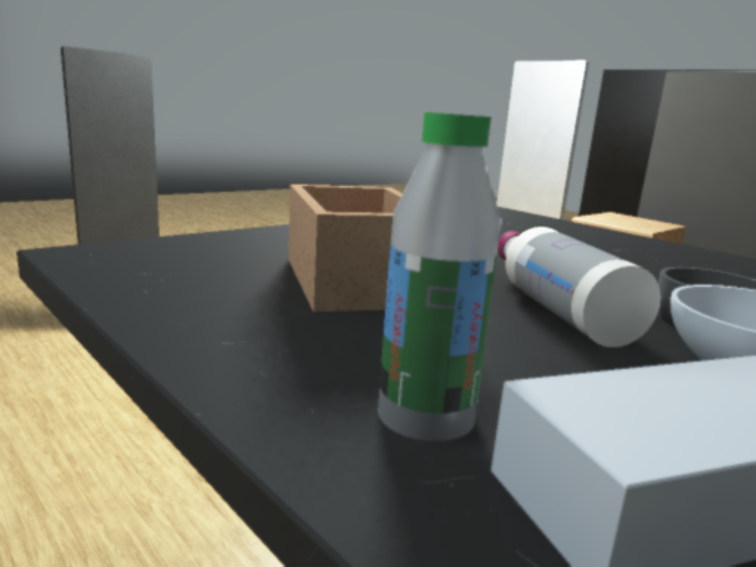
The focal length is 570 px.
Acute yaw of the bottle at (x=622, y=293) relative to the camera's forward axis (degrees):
14 degrees
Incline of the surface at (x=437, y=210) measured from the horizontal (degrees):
68 degrees
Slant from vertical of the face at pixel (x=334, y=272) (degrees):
0 degrees
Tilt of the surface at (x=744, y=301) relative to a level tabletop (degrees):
77 degrees
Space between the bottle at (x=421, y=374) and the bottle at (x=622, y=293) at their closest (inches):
5.1 inches
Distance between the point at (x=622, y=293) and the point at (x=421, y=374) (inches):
7.9 inches
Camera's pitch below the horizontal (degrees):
17 degrees
